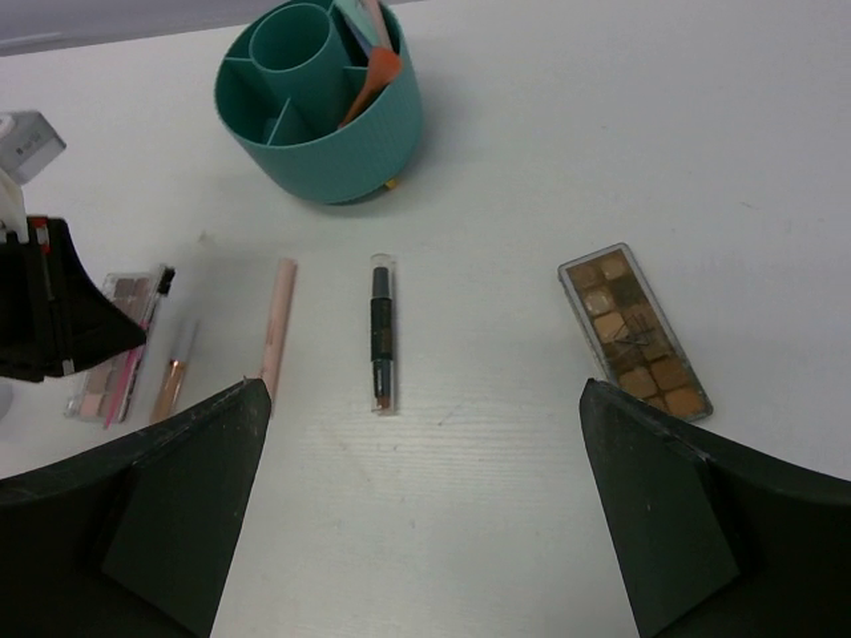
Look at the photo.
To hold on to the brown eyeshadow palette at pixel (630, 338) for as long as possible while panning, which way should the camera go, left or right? Right
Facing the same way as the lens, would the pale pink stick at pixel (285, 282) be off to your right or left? Left
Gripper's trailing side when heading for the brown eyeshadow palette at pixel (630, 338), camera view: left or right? Left
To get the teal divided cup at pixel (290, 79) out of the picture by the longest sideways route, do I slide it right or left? Right
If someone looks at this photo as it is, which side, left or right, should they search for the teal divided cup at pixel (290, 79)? Left
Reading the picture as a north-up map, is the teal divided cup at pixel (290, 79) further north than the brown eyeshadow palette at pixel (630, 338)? Yes
